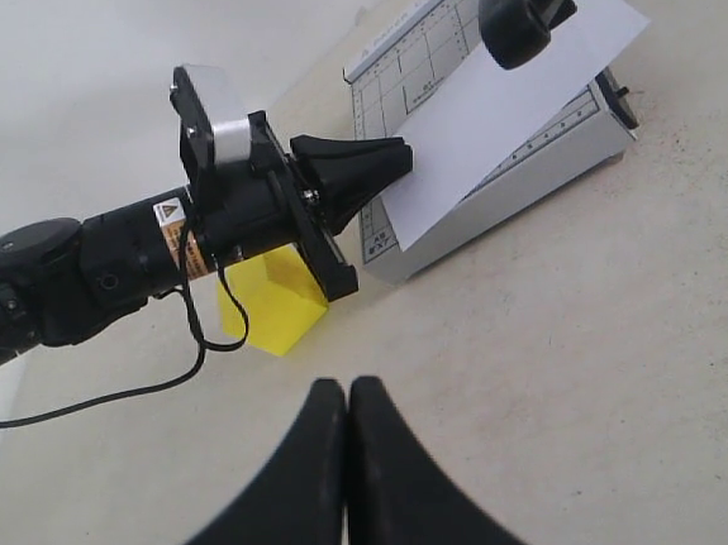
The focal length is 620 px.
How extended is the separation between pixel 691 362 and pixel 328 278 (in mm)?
183

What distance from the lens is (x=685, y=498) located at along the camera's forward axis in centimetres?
25.9

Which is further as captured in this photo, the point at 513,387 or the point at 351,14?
the point at 351,14

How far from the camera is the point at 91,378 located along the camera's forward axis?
81.2cm

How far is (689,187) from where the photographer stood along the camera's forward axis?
0.31m

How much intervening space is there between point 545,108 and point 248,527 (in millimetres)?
303

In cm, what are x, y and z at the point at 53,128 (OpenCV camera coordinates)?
(-38.1, -17.8, 76.0)

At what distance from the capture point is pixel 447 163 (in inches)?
14.57

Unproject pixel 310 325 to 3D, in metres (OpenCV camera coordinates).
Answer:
(-0.043, 0.043, 0.500)

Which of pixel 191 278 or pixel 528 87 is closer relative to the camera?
pixel 528 87

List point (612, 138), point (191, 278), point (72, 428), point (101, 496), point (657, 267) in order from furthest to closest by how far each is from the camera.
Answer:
point (72, 428) → point (101, 496) → point (191, 278) → point (612, 138) → point (657, 267)

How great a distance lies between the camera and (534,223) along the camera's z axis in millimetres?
376

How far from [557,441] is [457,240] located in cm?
14.0

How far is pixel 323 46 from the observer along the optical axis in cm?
69.5

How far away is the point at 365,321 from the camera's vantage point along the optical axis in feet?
1.50

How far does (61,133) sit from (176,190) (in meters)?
0.48

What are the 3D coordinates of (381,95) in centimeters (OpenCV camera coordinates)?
(1.4, -14.1, 49.2)

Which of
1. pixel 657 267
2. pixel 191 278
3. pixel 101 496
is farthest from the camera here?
pixel 101 496

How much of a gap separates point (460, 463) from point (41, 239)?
26.3 cm

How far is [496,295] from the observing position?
14.77 inches

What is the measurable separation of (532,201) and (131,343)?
1.859 feet

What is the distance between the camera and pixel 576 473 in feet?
0.97

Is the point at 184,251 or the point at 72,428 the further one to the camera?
the point at 72,428
